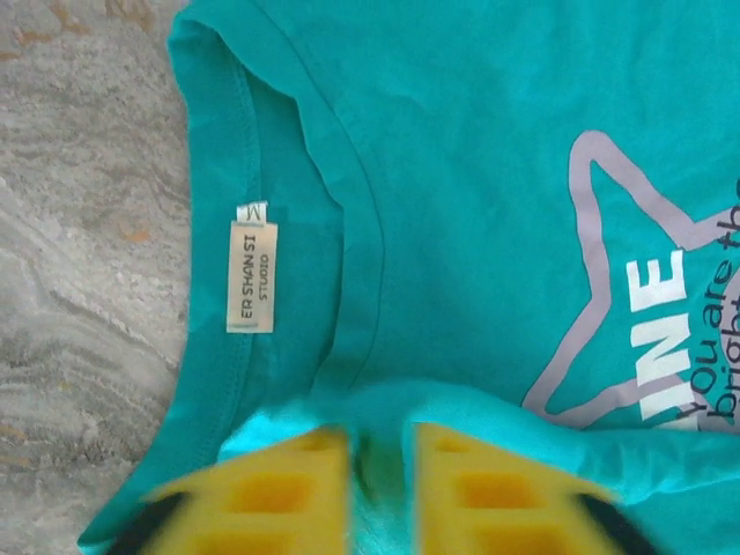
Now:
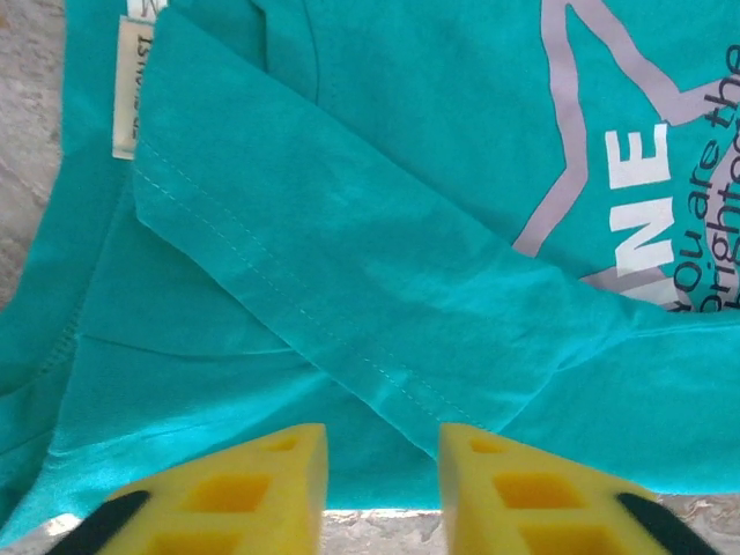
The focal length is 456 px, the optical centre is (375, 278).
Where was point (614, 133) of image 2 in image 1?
[634, 263]
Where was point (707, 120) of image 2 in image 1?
[719, 244]
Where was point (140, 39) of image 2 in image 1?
[246, 238]
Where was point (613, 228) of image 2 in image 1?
[634, 344]
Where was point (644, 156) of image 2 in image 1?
[662, 280]
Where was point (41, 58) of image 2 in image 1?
[172, 258]
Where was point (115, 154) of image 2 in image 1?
[228, 330]
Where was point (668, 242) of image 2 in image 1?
[685, 351]
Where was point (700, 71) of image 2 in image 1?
[712, 202]
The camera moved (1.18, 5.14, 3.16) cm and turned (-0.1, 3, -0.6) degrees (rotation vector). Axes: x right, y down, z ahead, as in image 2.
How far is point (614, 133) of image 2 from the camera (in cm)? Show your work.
Same point in image 1: (634, 263)
Lens distortion: small
Without the rotation = (634, 263) rotated by (0.1, -3, 0.6) degrees = (603, 265)
Shift in y = 265 - 133 = 132 px
Pixels from centre = 265 - 278 = -13 px
Depth = (focal length · move down - pixels from centre · move ahead) / shift = (456 · 5.14 - (-13) · 3.16) / 132 = (2343.84 - (-41.08)) / 132 = 2384.92 / 132 = 18.1 cm
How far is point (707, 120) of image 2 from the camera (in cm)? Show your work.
Same point in image 1: (719, 244)
Lens distortion: small
Without the rotation = (719, 244) rotated by (0.1, -3, 0.6) degrees = (683, 248)
Shift in y = 248 - 120 = 128 px
Pixels from centre = 248 - 278 = -30 px
Depth = (focal length · move down - pixels from centre · move ahead) / shift = (456 · 5.14 - (-30) · 3.16) / 128 = (2343.84 - (-94.8)) / 128 = 2438.64 / 128 = 19.1 cm
